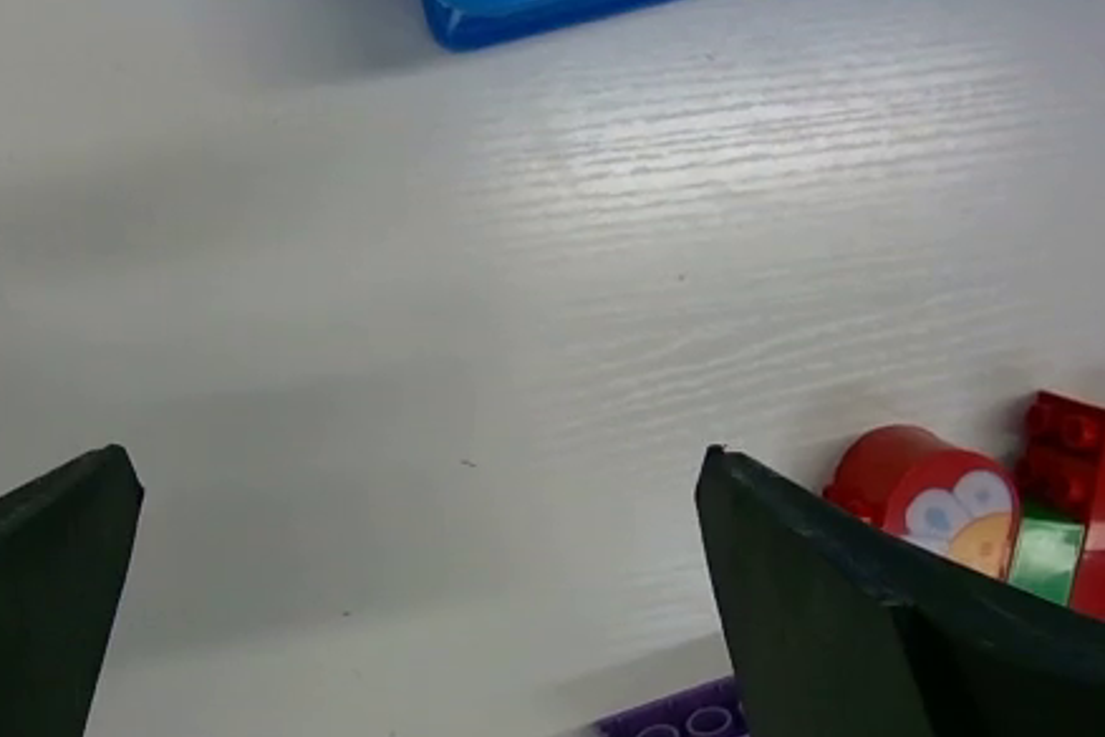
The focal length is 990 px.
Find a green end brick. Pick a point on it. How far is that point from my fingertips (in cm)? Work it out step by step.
Where the fingertips would meet: pixel (413, 470), depth ~ 14.9 cm
Green end brick: pixel (1050, 536), depth ~ 26.5 cm
Forward = object depth - fingertip depth = 26.5 - 14.9 = 11.6 cm
Right of the fingertips ~ 16.7 cm
Down from the fingertips ~ 3.3 cm
Straight-line distance = sqrt(forward**2 + right**2 + down**2) = sqrt(11.6**2 + 16.7**2 + 3.3**2) = 20.6 cm
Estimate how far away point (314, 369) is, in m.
0.278
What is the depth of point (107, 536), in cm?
13.8
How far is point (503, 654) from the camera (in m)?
0.293
